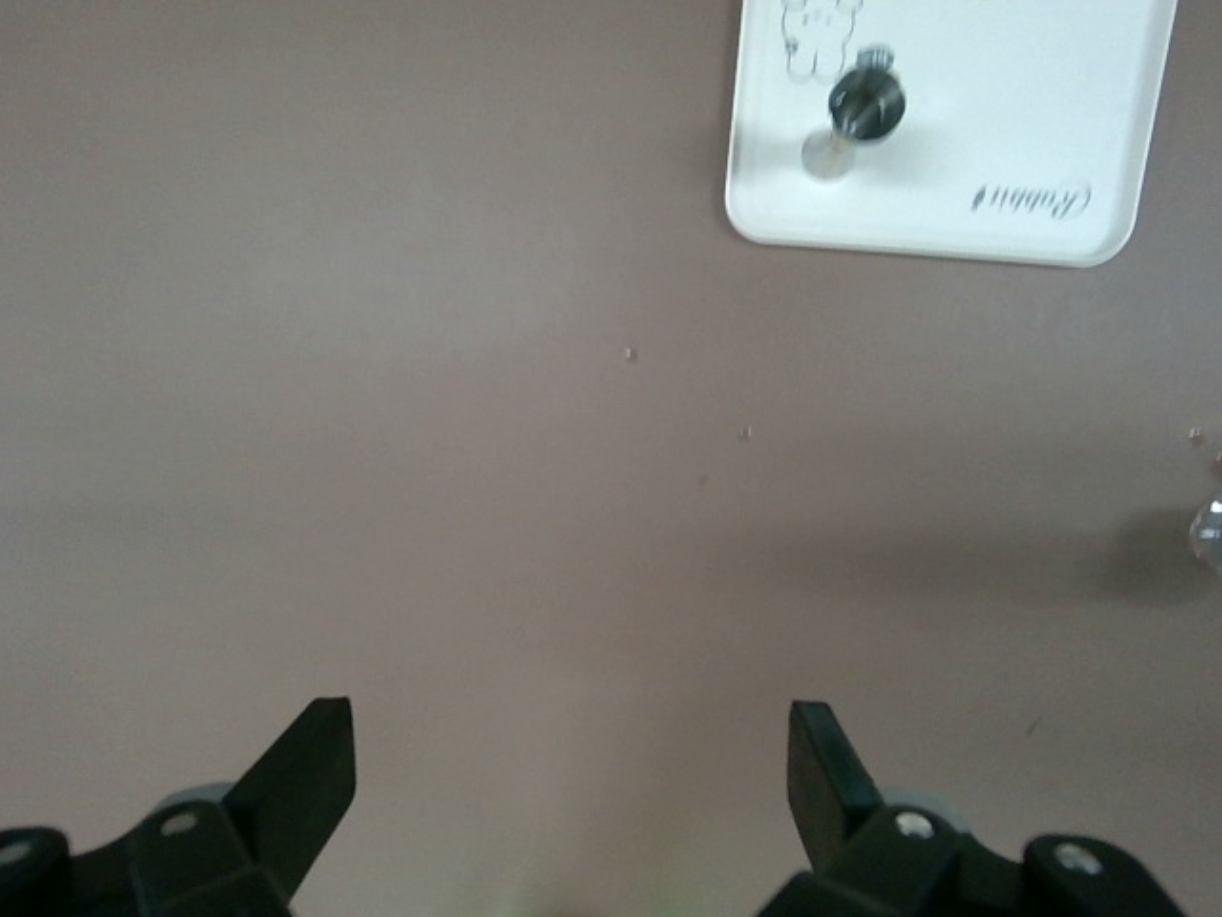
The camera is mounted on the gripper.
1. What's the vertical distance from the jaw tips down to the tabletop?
0.457 metres
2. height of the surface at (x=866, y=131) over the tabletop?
0.110 metres
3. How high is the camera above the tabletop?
0.608 metres
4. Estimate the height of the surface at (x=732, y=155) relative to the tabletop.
0.000 metres
